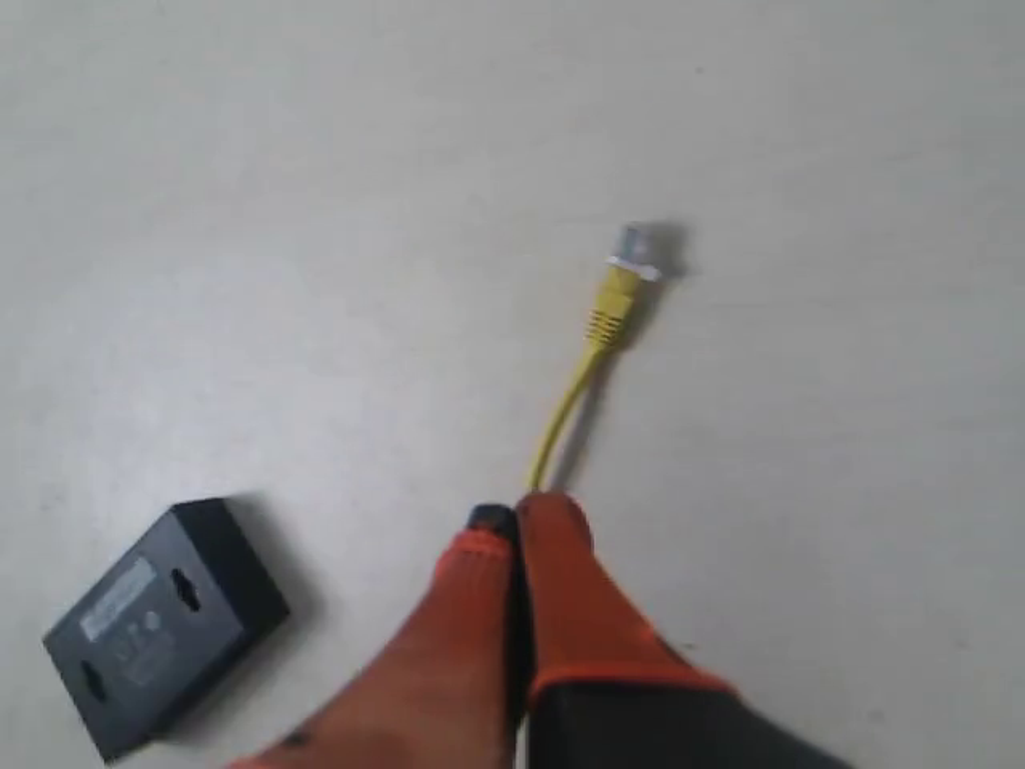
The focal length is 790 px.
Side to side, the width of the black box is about 6 centimetres.
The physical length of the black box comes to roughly 8 centimetres.
